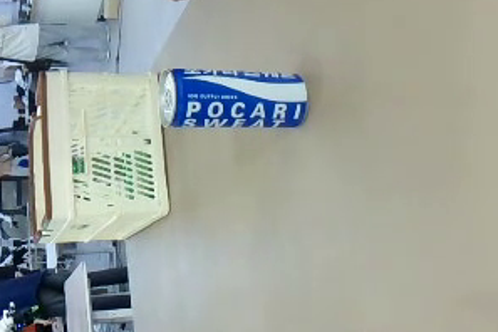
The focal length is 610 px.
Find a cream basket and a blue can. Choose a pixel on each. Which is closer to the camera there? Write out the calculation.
Cream basket: at (101, 165), depth: about 94.8 cm
Blue can: at (235, 101), depth: about 51.4 cm
Compare the depths: 51.4 < 94.8
Answer: blue can
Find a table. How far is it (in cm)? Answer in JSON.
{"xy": [473, 155], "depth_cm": 37.1}
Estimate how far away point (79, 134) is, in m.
0.942
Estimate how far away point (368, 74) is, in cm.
48.0
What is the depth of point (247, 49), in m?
0.700
